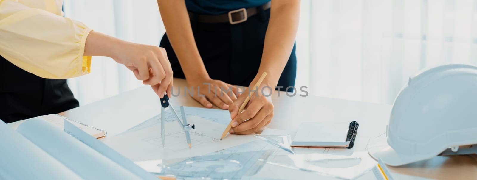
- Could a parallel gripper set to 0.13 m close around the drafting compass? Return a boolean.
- True
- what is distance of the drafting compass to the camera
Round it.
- 1.4 m or so.
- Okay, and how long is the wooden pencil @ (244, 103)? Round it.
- It measures roughly 0.2 m.
